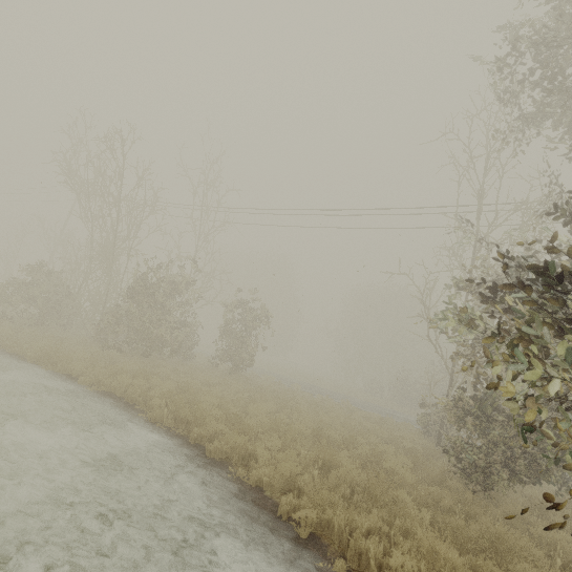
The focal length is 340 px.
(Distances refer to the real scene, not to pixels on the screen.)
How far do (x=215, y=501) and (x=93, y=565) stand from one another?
7.08 feet

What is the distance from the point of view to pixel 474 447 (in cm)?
913

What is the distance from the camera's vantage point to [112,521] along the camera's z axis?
192 inches

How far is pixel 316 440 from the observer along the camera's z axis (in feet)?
30.1

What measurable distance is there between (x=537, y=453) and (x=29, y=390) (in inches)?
522

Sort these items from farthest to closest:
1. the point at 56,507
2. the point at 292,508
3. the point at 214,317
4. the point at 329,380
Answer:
the point at 214,317 > the point at 329,380 > the point at 292,508 > the point at 56,507

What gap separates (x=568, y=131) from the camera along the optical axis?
979cm

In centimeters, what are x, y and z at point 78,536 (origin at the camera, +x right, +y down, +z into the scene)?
(-269, 326, 444)

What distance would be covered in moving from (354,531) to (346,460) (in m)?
3.06

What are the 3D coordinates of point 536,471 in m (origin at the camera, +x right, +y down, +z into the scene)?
(6.24, 4.63, 8.25)

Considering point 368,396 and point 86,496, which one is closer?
point 86,496

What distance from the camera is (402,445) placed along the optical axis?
12795 mm

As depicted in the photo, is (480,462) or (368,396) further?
(368,396)

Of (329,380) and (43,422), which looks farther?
(329,380)

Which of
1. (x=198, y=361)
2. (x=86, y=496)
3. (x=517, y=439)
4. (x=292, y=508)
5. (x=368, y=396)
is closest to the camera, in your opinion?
(x=86, y=496)

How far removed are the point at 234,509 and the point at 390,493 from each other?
3426 millimetres

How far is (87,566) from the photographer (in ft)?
13.2

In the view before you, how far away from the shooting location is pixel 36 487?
5304 millimetres

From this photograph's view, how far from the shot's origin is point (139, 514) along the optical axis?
511 cm

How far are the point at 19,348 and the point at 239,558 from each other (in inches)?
491

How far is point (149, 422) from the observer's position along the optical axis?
899 centimetres
